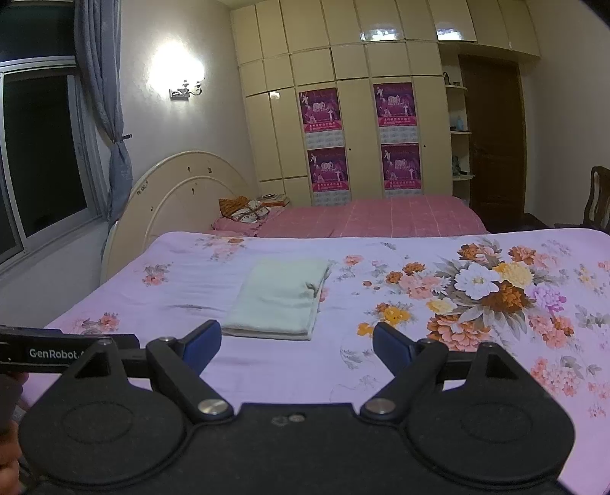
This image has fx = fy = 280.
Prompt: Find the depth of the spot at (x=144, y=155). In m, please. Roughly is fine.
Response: The camera is 1.51 meters from the spot at (x=144, y=155).

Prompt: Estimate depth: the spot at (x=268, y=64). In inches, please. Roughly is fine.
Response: 97 inches or so.

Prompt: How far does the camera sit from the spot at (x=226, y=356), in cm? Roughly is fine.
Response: About 49 centimeters from the camera.

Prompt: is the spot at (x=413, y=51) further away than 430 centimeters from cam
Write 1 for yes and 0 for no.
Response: 0

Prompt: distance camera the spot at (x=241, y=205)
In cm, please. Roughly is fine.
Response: Looks like 241 centimeters.

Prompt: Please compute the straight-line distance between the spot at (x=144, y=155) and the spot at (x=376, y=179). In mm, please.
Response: Estimated: 2178 millimeters.

